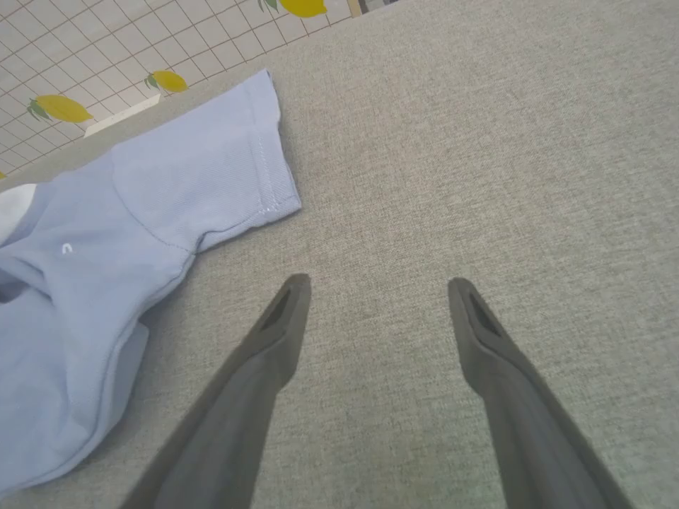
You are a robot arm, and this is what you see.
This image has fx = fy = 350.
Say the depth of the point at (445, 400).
11.8 centimeters

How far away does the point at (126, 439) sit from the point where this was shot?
15.3 centimeters

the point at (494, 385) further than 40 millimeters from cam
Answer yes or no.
yes

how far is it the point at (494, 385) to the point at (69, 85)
98.8 centimeters

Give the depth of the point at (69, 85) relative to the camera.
75.5 centimeters

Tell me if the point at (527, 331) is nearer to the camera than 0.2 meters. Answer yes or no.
yes

